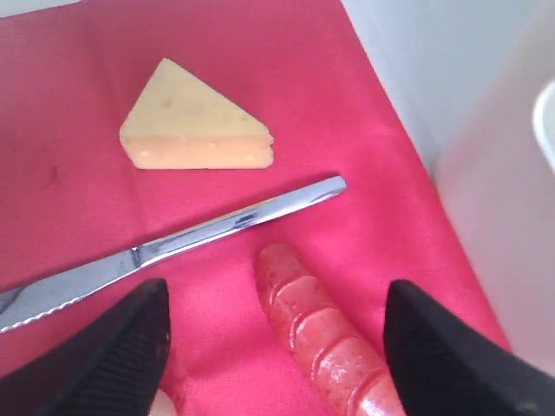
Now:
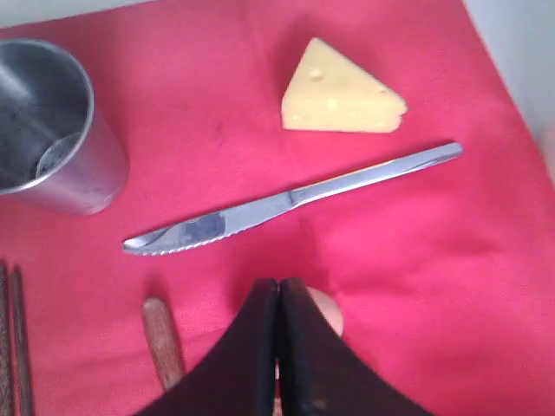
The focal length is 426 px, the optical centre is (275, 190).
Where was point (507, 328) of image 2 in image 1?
hidden
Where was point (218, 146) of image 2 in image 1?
[51, 194]
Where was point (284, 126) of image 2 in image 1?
[137, 166]
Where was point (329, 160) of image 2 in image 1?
[192, 204]
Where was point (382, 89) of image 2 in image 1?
[243, 116]
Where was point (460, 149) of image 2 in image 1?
[343, 184]
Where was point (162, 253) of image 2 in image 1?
out of view
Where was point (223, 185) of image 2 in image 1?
[54, 242]
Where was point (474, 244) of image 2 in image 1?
[363, 297]
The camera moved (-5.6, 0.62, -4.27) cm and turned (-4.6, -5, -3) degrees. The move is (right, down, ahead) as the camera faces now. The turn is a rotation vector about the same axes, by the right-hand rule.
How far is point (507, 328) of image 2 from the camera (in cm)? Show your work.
Same point in image 1: hidden, so can't triangulate
Depth by eye ≈ 23.2 cm
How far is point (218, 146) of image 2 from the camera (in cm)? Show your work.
Same point in image 1: (51, 194)
Lens distortion: small
With the camera's turn undone = (51, 194) rotated by (4.6, 5, 3) degrees = (97, 150)
Disparity in x = 97 − 218 = -121 px
Pixels from centre = 97 − 275 = -178 px
Depth = (focal length × move right − pixels from centre × move ahead) ÷ disparity = (426 × (-5.6) − (-178) × (-4.27)) ÷ (-121) = (-2385.6 − 760.06) ÷ (-121) = -3145.66 ÷ (-121) = 26.0 cm
